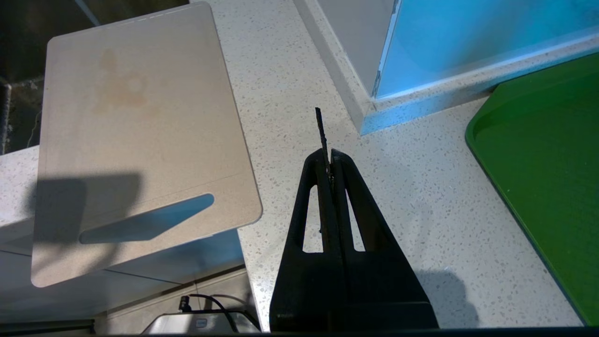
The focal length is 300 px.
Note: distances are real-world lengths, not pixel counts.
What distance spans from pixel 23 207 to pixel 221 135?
23.9 centimetres

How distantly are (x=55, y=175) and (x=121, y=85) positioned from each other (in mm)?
143

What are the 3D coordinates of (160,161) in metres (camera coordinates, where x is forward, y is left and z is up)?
(0.363, 0.168, 0.012)

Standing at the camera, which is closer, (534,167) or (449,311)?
(449,311)

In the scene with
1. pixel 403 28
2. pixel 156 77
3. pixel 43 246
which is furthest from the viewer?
pixel 156 77

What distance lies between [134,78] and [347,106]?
0.977 ft

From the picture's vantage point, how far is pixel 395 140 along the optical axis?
369 mm

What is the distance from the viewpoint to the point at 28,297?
601mm

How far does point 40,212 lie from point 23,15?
0.54m

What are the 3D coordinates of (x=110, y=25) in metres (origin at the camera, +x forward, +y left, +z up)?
(0.462, 0.292, 0.226)

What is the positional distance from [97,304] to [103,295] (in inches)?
5.06

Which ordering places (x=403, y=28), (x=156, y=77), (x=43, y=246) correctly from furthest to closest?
(x=156, y=77)
(x=43, y=246)
(x=403, y=28)

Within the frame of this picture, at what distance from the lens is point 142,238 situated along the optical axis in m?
0.33

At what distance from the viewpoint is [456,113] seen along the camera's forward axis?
383 millimetres

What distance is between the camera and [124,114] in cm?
39.3

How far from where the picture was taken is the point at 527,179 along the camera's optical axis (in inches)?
13.43

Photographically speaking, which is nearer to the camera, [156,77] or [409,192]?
[409,192]

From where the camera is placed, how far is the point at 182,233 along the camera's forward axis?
0.33 metres

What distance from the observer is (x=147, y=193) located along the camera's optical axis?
34.6 centimetres

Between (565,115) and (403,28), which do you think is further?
(565,115)

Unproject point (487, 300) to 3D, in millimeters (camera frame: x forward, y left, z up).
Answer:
(289, -184, -126)

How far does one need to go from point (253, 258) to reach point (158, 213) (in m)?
0.12

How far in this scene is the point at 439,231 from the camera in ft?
1.04
